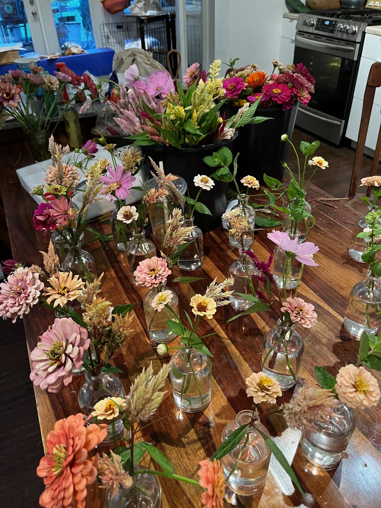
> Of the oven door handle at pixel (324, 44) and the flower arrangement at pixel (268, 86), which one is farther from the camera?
the oven door handle
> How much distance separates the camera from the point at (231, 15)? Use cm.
503 centimetres
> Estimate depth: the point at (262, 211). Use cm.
193 centimetres
